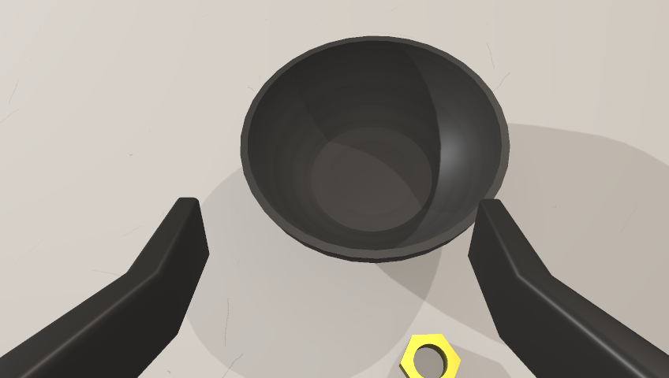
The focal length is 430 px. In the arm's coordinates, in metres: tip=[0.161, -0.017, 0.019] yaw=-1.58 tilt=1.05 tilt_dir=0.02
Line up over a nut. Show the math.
Nut: at (435, 345)
Where the gripper would land, going straight down: (348, 294)
Error right in the picture ≈ 0.033 m
Error up in the picture ≈ -0.022 m
Picture right, in the arm's axes = (cos(yaw), sin(yaw)) = (cos(-1.58), sin(-1.58)) = (-0.009, -1.000)
Picture up, in the arm's axes = (-sin(yaw), cos(yaw)) = (1.000, -0.009)
Move = error right * picture right + error up * picture up = 0.033 * (-0.009, -1.000) + (-0.022) * (1.000, -0.009) = (-0.022, -0.033) m
New position = tip + move = (0.161, -0.017) + (-0.022, -0.033) = (0.139, -0.050) m
Distance to move = sqrt((-0.022)^2 + (-0.033)^2) = 0.040 m
Lined up to begin with (within 0.02 m)? 0.040 >= 0.02, so no
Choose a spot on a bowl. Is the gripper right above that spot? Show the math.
Bowl: at (374, 148)
Where the gripper would land, going straight down: (348, 294)
Error right in the picture ≈ 0.013 m
Error up in the picture ≈ 0.071 m
Picture right, in the arm's axes = (cos(yaw), sin(yaw)) = (cos(-1.58), sin(-1.58)) = (-0.009, -1.000)
Picture up, in the arm's axes = (-sin(yaw), cos(yaw)) = (1.000, -0.009)
Move = error right * picture right + error up * picture up = 0.013 * (-0.009, -1.000) + 0.071 * (1.000, -0.009) = (0.071, -0.014) m
New position = tip + move = (0.161, -0.017) + (0.071, -0.014) = (0.232, -0.031) m
Distance to move = sqrt(0.071^2 + (-0.014)^2) = 0.072 m
Lined up (within 0.02 m)? 0.072 >= 0.02, so no
